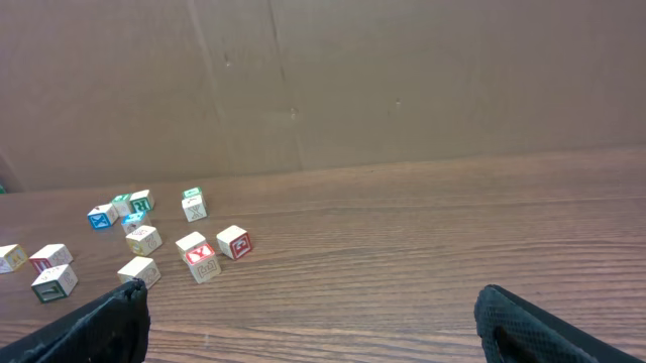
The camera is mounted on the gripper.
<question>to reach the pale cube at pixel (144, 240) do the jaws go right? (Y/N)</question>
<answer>N</answer>
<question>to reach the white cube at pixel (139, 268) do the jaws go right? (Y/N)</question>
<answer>N</answer>
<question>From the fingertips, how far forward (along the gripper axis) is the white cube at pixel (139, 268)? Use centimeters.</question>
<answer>about 23.4 cm</answer>
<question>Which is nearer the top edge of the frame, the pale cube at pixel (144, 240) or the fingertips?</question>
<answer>the pale cube at pixel (144, 240)</answer>
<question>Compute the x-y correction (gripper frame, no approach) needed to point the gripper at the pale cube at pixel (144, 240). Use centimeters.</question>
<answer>left 24.8 cm, down 19.5 cm</answer>
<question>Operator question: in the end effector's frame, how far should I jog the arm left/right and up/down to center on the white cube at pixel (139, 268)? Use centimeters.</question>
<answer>left 21.5 cm, down 18.4 cm</answer>
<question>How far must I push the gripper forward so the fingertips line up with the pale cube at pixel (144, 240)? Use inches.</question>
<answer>about 12.1 in</answer>
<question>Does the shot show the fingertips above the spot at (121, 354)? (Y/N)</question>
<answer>Y</answer>
